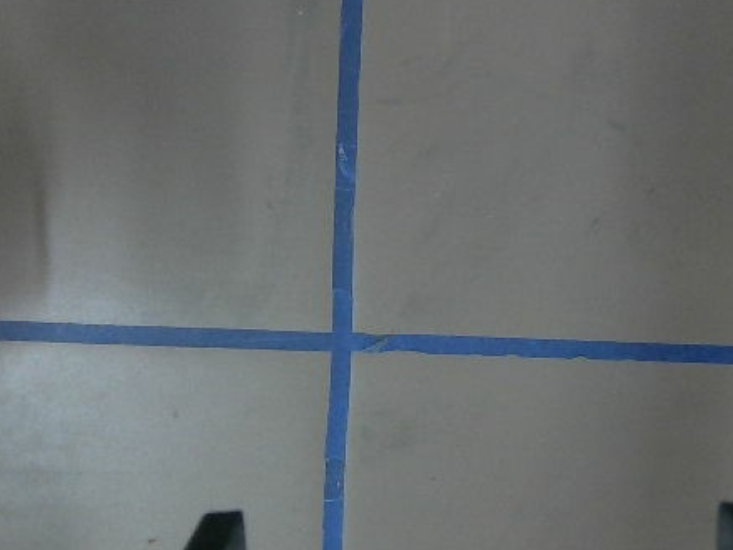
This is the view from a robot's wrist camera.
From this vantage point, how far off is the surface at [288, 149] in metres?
The distance from the camera to the surface at [288, 149] is 0.376 m.
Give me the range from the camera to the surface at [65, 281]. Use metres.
The camera is separated from the surface at [65, 281] by 0.390 m.
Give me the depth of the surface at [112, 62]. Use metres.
The surface at [112, 62] is at a depth of 0.369 m.
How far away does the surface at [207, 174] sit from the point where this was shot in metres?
The camera depth at the surface at [207, 174] is 0.378 m.
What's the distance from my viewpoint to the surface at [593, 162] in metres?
The surface at [593, 162] sits 0.375 m from the camera.
